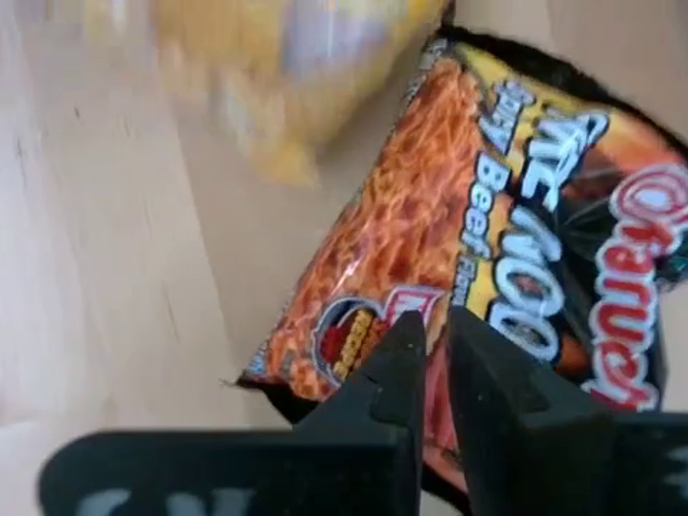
[INFO] estimated 3D distance, the red-orange beef packet @ column 500, row 273 to the spot at pixel column 604, row 158: 0.04 m.
[INFO] distance from camera to the spot at pixel column 662, row 141: 0.12 m.
[INFO] nearest to cam (the red-orange beef packet @ column 500, row 273|the spot at pixel column 22, row 138): The red-orange beef packet @ column 500, row 273.
[INFO] distant one of the spot at pixel column 146, row 295, the spot at pixel column 604, row 158: The spot at pixel column 146, row 295.
